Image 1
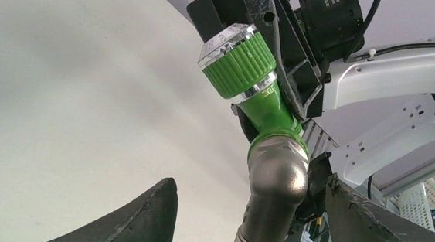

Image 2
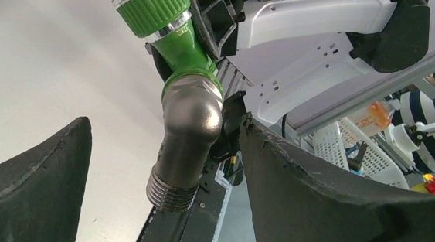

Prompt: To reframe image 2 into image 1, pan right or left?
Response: Left

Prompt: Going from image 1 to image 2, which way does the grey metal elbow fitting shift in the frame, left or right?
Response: Left

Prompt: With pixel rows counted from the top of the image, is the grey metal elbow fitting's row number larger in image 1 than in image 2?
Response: Yes

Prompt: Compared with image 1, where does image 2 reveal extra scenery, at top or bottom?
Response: Bottom

